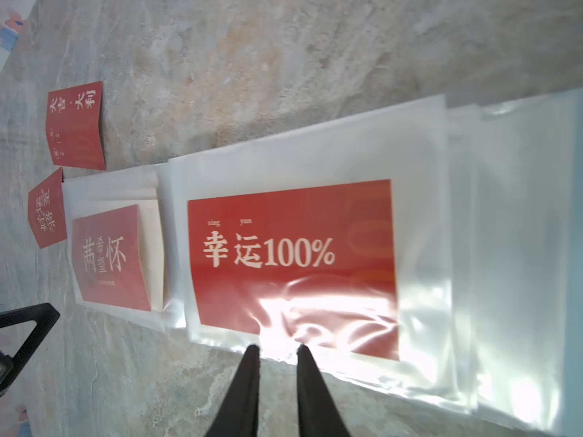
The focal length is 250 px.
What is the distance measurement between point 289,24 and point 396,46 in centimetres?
7.5

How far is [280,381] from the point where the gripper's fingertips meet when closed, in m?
0.129

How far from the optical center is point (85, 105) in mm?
285

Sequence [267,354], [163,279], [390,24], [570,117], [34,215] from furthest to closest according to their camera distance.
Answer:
[34,215] > [163,279] > [267,354] > [390,24] > [570,117]

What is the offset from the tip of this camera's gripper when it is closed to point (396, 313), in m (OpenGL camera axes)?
(0.064, -0.001, -0.050)

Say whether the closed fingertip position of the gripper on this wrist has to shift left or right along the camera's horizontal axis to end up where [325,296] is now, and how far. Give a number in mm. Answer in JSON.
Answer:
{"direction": "right", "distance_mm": 25}

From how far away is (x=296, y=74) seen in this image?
171 millimetres

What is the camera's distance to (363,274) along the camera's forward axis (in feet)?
0.490

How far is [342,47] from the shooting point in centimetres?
15.6

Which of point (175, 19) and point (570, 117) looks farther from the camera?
point (175, 19)

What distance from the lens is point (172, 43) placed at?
0.219 m

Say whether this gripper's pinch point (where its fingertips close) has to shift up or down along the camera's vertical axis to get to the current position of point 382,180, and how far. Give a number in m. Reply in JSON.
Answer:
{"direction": "up", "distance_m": 0.071}

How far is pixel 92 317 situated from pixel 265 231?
327 millimetres

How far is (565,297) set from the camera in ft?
0.393

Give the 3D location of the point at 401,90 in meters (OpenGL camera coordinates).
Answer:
(0.063, 0.069, -0.144)

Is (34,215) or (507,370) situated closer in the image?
(507,370)

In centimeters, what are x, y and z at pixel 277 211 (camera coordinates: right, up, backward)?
(-1.0, 0.4, -16.7)

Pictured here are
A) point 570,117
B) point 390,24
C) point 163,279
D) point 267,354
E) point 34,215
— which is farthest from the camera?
point 34,215

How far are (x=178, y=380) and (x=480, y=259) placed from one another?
0.952 ft

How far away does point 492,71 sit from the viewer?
0.126 meters

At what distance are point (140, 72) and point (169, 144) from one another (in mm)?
80

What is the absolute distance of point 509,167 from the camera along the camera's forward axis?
0.122 meters

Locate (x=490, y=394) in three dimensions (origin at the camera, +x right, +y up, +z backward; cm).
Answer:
(10.4, -8.6, -13.2)

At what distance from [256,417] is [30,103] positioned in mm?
534

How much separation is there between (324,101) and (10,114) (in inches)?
22.26

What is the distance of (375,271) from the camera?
0.147 metres

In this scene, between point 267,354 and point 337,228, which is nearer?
point 337,228
